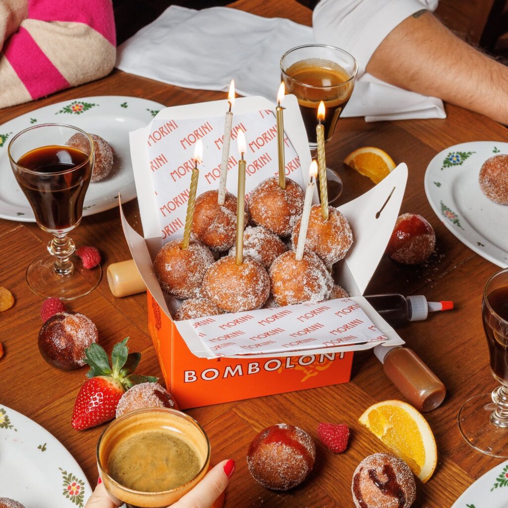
> Report the depth value at the white candle @ column 226, row 144.
(a) 668 millimetres (b) 313 millimetres
(a) 668 millimetres
> From where this photo was taken, how far away is the orange pastry box @ column 255, row 332?
(a) 635 millimetres (b) 955 millimetres (c) 423 millimetres
(a) 635 millimetres
> I want to know how far the lit birthday candle @ column 240, row 198 is from the camera.
(a) 320 millimetres (b) 164 millimetres (c) 84 millimetres (d) 624 millimetres
(d) 624 millimetres
> How far does the camera sit from the strawberry @ column 105, row 384?
(a) 655 millimetres (b) 364 millimetres
(a) 655 millimetres
> what is distance of the white napkin @ column 248, row 59 to the camera
(a) 1014 millimetres (b) 465 millimetres
(a) 1014 millimetres
